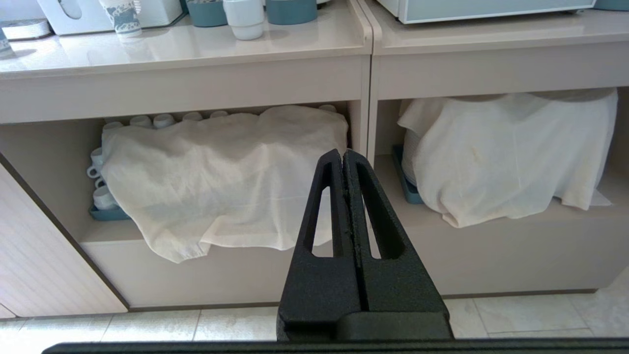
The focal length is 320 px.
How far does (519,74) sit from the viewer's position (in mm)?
607

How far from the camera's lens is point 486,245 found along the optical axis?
3.084 ft

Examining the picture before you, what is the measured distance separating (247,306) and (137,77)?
2.792 feet

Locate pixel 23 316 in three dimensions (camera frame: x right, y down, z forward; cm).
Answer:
(-104.0, 49.9, 113.5)

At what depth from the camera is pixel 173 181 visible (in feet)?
2.918

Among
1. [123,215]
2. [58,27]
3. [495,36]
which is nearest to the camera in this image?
[495,36]

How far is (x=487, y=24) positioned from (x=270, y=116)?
58.9 cm

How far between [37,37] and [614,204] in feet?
5.210

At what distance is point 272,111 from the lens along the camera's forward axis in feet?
3.121

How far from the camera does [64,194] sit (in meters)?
0.874

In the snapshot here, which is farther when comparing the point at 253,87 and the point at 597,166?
the point at 597,166

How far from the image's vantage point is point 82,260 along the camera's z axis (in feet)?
3.066

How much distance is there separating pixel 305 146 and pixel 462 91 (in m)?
0.405

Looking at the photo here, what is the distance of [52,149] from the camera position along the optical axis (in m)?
0.847

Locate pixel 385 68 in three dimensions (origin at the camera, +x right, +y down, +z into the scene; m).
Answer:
(0.129, -0.202, 0.598)

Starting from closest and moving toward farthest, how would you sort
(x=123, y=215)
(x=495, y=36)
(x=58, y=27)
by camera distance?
(x=495, y=36) < (x=58, y=27) < (x=123, y=215)

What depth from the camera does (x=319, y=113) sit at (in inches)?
36.98

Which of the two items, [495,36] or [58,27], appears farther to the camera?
[58,27]

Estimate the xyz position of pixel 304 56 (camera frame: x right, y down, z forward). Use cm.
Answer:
(-2.1, -21.7, 57.9)

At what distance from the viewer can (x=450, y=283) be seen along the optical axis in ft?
3.486

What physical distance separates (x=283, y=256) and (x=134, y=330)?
638 mm

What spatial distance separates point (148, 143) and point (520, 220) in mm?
1073

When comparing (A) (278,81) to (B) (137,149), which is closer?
(A) (278,81)
